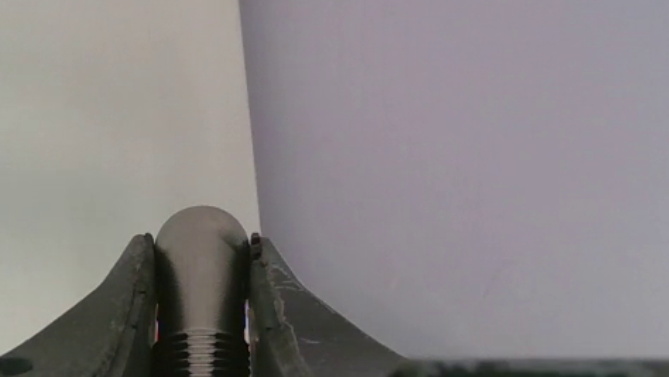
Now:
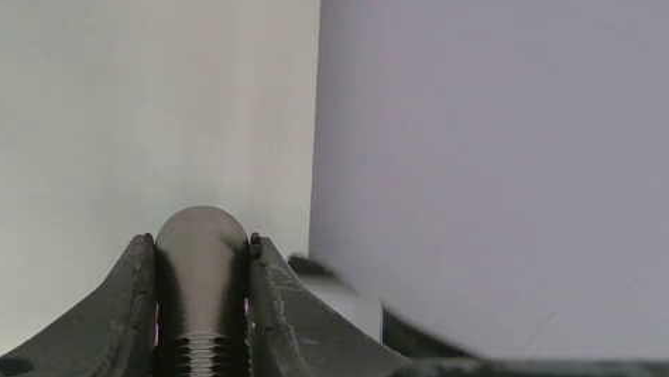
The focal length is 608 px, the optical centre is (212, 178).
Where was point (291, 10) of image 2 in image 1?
[208, 0]
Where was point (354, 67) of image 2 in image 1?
[280, 48]
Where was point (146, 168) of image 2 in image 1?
[82, 183]
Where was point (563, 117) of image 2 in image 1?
[486, 71]
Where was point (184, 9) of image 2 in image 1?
[97, 12]
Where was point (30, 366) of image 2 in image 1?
on the gripper
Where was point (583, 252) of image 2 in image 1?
[523, 198]
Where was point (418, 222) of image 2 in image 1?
[364, 193]
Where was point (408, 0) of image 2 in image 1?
out of view
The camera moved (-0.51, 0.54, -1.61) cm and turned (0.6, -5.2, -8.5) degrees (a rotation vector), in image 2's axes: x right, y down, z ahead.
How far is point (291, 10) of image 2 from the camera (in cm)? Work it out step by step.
In image 1: (208, 0)
Lens distortion: small
Without the rotation = (208, 0) rotated by (-0.6, 5.2, 8.5) degrees = (289, 11)
Disparity in x = 289 − 291 = -2 px, too small to triangulate
Depth by eye ≈ 82.3 cm
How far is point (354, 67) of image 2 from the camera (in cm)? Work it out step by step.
In image 1: (280, 48)
Lens distortion: small
Without the rotation = (280, 48) rotated by (-0.6, 5.2, 8.5) degrees = (355, 68)
Disparity in x = 355 − 354 = 1 px, too small to triangulate
Depth by eye ≈ 92.3 cm
